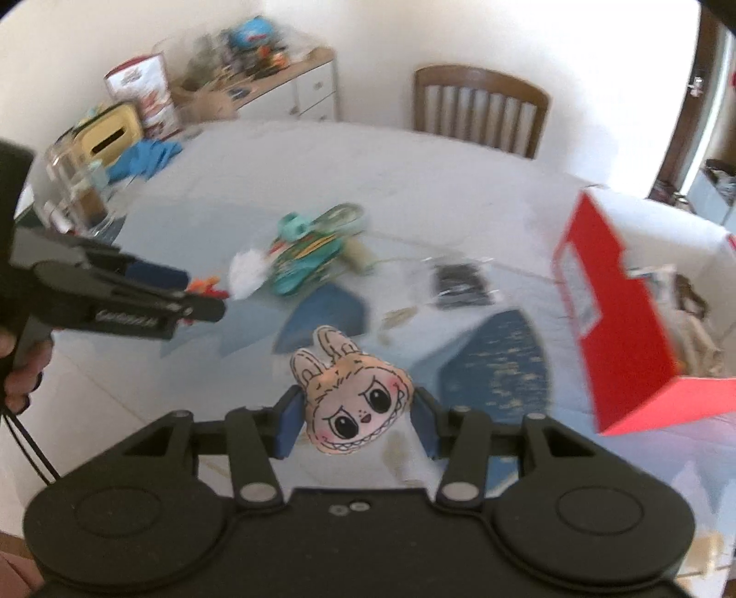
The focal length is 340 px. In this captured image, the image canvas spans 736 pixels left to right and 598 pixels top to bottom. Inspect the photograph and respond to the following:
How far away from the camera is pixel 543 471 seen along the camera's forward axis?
0.192ft

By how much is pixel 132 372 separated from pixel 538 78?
4.284ft

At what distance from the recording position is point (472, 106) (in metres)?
0.967

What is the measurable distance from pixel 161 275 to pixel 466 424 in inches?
9.34

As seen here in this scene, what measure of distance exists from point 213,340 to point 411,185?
0.325 m

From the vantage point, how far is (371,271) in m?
0.351

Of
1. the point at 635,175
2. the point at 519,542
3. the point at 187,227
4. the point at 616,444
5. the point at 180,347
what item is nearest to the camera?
the point at 519,542

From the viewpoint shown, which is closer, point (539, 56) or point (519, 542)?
point (519, 542)

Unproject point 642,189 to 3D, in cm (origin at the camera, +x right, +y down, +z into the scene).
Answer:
(110.4, -48.9, 93.5)

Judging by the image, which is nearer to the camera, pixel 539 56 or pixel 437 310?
pixel 437 310

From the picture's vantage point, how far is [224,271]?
14.28 inches

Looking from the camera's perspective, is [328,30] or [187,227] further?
[328,30]

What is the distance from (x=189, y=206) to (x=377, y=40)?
983mm

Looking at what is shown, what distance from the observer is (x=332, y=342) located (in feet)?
0.485

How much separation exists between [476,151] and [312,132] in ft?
0.985

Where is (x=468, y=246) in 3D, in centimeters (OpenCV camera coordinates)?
(12.2, -7.6, 37.1)

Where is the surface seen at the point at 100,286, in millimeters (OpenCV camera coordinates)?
(-123, -13, 127)

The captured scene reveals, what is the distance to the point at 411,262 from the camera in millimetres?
357

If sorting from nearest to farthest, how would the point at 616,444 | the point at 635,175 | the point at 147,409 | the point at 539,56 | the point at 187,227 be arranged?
the point at 616,444 < the point at 147,409 < the point at 187,227 < the point at 539,56 < the point at 635,175

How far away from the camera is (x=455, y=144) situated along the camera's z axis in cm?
52.6

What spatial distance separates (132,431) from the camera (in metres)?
0.249

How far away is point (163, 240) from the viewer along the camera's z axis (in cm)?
40.6

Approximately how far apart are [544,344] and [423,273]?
0.466 feet
